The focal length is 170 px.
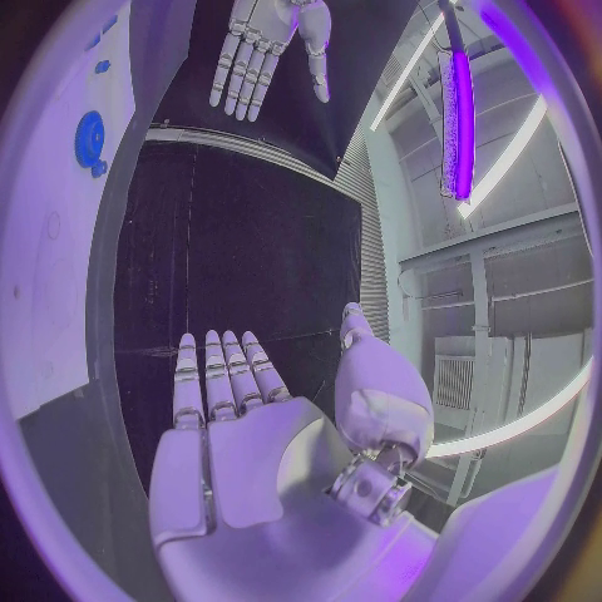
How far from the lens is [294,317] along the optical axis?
0.901 metres

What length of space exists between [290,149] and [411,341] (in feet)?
7.073

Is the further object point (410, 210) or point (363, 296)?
point (410, 210)

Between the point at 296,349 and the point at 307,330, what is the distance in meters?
0.110

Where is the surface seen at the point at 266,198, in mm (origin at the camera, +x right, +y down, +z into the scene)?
(-146, -423, 818)

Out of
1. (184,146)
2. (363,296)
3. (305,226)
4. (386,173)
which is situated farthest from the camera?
(386,173)

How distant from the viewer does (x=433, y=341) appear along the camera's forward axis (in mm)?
1794

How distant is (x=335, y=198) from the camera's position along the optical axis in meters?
1.071

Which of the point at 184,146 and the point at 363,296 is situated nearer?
the point at 184,146

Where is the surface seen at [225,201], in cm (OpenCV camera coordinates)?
(-32.8, -37.3, 70.9)

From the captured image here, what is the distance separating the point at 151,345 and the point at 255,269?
561 millimetres

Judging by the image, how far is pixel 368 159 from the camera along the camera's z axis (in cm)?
159.3

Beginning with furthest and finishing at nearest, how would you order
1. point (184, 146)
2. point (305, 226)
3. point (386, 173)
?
point (386, 173) > point (305, 226) > point (184, 146)

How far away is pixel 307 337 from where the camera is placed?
3.083ft

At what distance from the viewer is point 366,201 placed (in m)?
1.486

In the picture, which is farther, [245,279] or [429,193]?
[429,193]

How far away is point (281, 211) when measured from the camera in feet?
2.831

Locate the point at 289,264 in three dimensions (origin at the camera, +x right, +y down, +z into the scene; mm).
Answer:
(-28, -151, 885)

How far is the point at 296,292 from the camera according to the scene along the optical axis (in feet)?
2.989

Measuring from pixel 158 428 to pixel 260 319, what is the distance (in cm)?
66.4

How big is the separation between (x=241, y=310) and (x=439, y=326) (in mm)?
2367

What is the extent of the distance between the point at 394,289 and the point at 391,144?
207.3 centimetres

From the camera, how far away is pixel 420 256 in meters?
1.651
